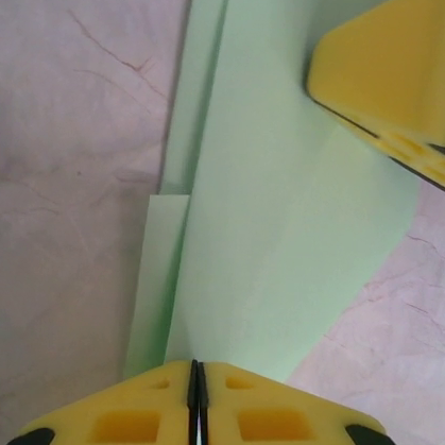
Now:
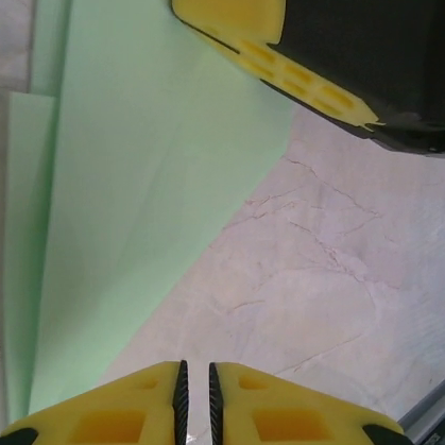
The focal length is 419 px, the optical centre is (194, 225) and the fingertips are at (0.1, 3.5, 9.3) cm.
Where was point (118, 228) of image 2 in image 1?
[236, 323]
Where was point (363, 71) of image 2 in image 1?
out of view
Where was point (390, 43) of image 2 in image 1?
out of view
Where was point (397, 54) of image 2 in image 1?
out of view
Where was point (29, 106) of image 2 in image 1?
[164, 207]
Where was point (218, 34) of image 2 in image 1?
[359, 120]
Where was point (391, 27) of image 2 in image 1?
out of view
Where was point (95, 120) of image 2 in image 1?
[223, 214]
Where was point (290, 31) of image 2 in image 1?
out of view
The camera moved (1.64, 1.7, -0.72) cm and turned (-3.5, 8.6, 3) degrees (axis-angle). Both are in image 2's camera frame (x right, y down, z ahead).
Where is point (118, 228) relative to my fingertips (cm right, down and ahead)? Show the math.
Match in image 1: (236, 323)
Lens distortion: small
Corrected for the turn = (236, 323) rotated by (3.5, -8.6, -3) degrees = (177, 295)
Parallax in y = 295 − 228 = 67 px
Pixels from centre = 295 − 225 = 70 px
Depth = (focal length × move down − pixels from centre × move ahead) / parallax = (419 × 1.7 − 70 × (-0.72)) / 67 = (712.3 − (-50.4)) / 67 = 762.7 / 67 = 11.4 cm
Right of the camera = (x − centre x) × depth / focal length = (118 − 194) × 11.4 / 419 = -2.1 cm
Down from the camera = (y − centre y) × depth / focal length = (228 − 225) × 11.4 / 419 = 0.1 cm
Offset = (right, down, depth) − fingertips = (-2.1, 0.1, 11.4) − (0.1, 3.5, 9.3) = (-2.2, -3.4, 2.1) cm
Would closing now pinch that exact spot? no
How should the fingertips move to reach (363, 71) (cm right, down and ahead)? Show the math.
Match in image 1: out of view, so can't triangulate
Depth by eye ≈ 8.8 cm
Right of the camera = (x − centre x) × depth / focal length = (363 − 194) × 8.8 / 419 = 3.5 cm
Down from the camera = (y − centre y) × depth / focal length = (71 − 225) × 8.8 / 419 = -3.2 cm
Offset = (right, down, depth) − fingertips = (3.5, -3.2, 8.8) − (0.1, 3.5, 9.3) = (3.4, -6.7, -0.5) cm
Would closing now pinch that exact spot? no
